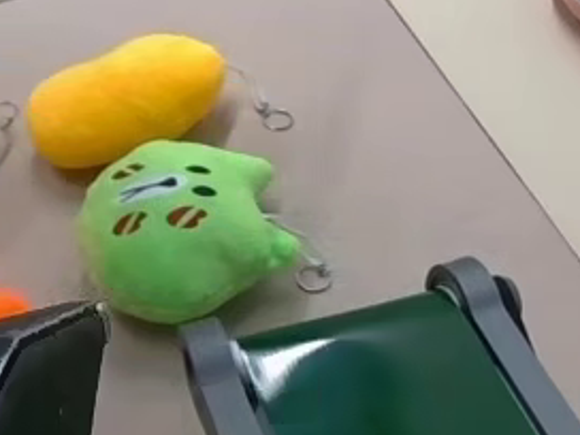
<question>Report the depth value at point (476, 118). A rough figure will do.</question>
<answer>463 mm.</answer>
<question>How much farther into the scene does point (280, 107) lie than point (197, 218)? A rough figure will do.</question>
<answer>126 mm.</answer>
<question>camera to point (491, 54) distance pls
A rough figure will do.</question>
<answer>508 mm.</answer>
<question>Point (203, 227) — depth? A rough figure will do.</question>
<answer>335 mm.</answer>
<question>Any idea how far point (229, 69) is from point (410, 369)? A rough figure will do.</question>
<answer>265 mm.</answer>
